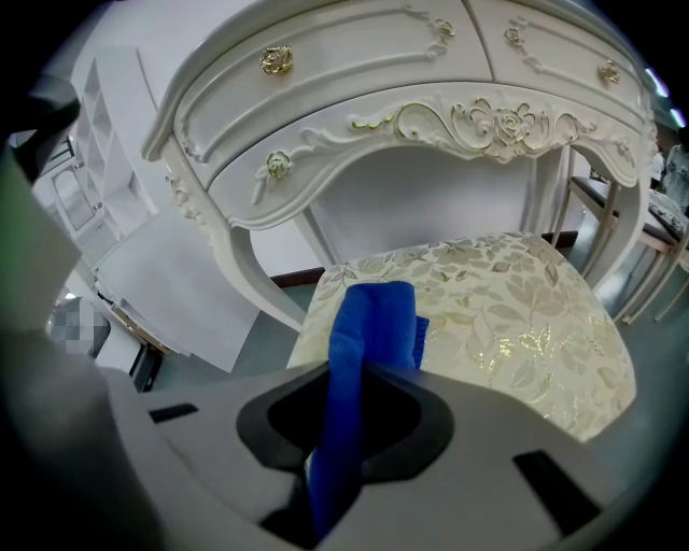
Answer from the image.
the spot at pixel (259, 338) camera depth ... 769 millimetres
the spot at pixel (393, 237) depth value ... 675 millimetres
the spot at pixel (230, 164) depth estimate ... 141 millimetres
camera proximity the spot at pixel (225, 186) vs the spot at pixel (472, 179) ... The spot at pixel (225, 186)
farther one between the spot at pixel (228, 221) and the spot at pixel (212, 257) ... The spot at pixel (212, 257)
